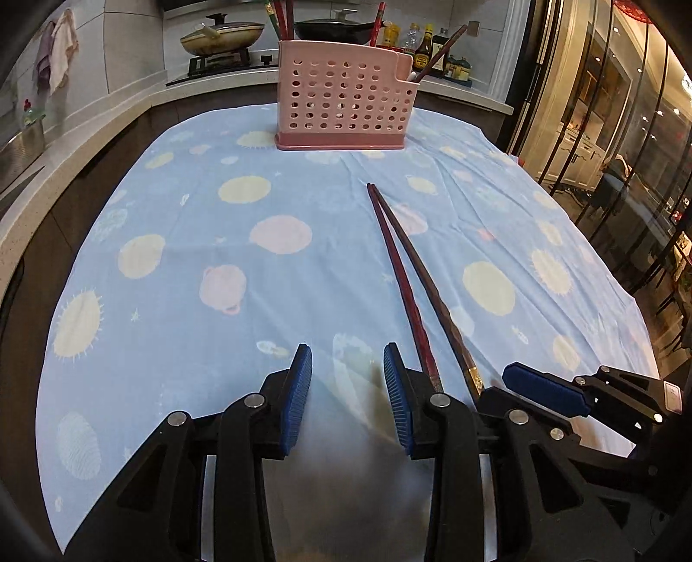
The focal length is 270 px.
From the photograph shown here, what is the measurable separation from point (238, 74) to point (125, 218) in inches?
23.81

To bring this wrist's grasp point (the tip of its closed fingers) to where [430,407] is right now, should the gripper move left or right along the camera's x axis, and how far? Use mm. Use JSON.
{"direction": "right", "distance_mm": 27}

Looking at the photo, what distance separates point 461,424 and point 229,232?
0.203 metres

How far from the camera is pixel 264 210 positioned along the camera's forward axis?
0.726 ft

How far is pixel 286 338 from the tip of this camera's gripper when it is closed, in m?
0.040

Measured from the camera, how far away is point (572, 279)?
0.222m

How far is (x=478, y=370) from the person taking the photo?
14.9 cm

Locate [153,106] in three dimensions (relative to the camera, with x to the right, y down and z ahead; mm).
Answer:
(-553, -501, 487)

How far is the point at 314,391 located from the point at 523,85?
1325 millimetres

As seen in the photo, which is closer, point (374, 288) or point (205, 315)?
point (205, 315)

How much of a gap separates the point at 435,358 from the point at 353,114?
0.301m

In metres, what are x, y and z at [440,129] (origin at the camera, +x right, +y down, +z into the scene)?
(0.194, -0.313, 0.461)

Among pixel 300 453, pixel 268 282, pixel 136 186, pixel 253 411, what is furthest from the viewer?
pixel 136 186

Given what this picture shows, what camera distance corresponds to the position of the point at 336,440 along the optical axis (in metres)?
0.117

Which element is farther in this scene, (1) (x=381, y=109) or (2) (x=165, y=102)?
(2) (x=165, y=102)

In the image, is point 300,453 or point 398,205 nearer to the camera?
point 300,453

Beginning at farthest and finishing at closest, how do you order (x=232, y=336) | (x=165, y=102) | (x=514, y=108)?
(x=514, y=108) > (x=165, y=102) > (x=232, y=336)

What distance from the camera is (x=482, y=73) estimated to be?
2.747 feet

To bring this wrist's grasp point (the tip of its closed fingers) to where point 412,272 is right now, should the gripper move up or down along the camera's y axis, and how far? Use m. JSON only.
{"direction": "up", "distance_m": 0.041}

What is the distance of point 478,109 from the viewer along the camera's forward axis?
2.583 ft

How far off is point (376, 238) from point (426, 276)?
5.1 centimetres

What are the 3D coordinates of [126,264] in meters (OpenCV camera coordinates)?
(-0.183, -0.013, 0.165)

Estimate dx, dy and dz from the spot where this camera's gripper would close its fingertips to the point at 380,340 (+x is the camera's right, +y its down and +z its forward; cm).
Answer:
(2.1, 0.1, 2.6)

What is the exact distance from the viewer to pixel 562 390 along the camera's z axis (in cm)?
9.8

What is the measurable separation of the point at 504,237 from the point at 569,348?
133 mm

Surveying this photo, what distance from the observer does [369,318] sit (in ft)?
0.542

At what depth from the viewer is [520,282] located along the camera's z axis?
204 mm
